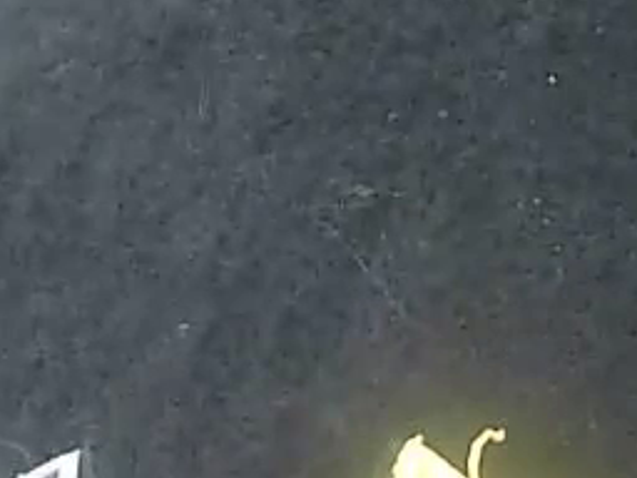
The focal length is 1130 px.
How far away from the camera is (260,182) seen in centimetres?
17.1

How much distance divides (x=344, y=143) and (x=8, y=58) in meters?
0.055

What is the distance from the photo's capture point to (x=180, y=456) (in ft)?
0.510

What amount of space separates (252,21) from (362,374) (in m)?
0.060

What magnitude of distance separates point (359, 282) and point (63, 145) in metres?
0.050

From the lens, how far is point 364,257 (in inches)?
6.57

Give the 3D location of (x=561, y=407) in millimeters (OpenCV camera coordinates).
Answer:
(33, 23, 160)

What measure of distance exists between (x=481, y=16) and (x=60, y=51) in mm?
66

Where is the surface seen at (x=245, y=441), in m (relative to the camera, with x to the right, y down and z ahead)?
(-0.010, 0.028, 0.157)

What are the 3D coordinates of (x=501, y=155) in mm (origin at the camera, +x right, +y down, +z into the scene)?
(27, -12, 174)

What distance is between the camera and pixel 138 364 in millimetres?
160

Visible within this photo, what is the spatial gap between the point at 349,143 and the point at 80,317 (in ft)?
0.158

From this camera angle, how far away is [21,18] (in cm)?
18.1

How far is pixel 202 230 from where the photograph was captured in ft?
0.551

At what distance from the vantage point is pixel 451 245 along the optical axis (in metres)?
0.168

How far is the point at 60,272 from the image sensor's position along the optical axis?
0.165 meters

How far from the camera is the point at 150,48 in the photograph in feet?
0.587

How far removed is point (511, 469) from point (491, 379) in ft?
0.042
